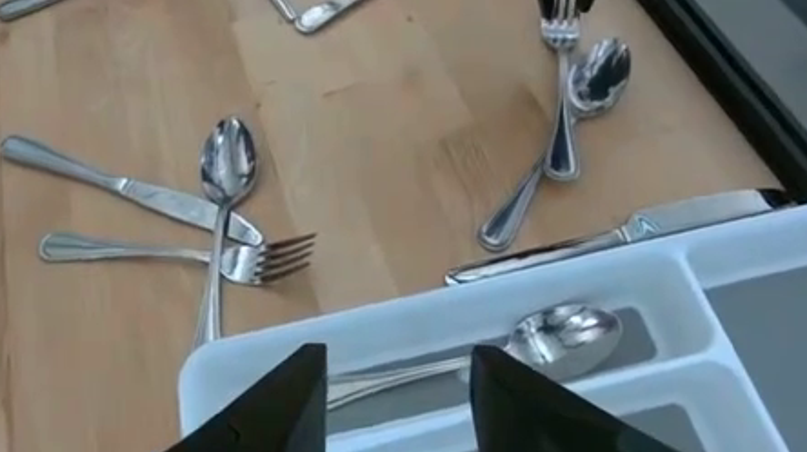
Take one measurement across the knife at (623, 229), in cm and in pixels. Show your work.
True span ≈ 21.3 cm
Edges: (449, 271), (781, 192)
Span in the image = √((781 - 449)² + (271 - 192)²) = 341 px
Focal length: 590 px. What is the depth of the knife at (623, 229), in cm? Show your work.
Depth = focal length × true span / span in the image = 590 × 21.3 / 341 = 36.9 cm
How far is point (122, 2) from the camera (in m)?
0.49
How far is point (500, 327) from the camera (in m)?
0.32
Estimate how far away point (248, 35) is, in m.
0.46
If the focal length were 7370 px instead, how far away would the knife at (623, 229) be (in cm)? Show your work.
Depth = focal length × true span / span in the image = 7370 × 21.3 / 341 = 460.4 cm
